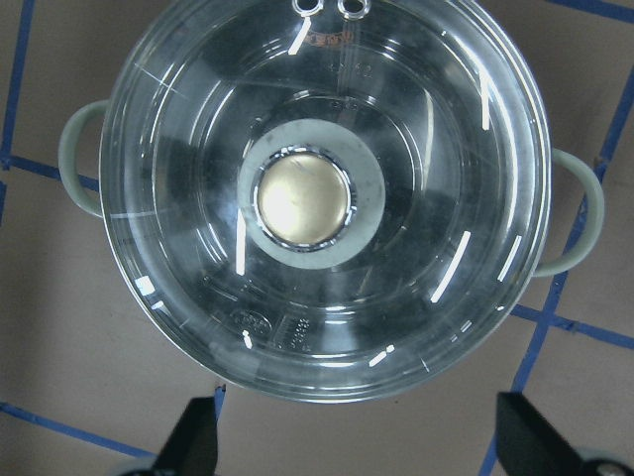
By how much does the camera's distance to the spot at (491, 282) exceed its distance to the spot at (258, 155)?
The spot at (491, 282) is 3.7cm farther back.
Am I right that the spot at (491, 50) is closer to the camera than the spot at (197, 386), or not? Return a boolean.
true
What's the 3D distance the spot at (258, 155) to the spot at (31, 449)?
42.6cm
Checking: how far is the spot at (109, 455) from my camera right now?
Approximately 43.9cm.
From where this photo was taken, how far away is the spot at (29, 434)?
Depth: 44.5cm.
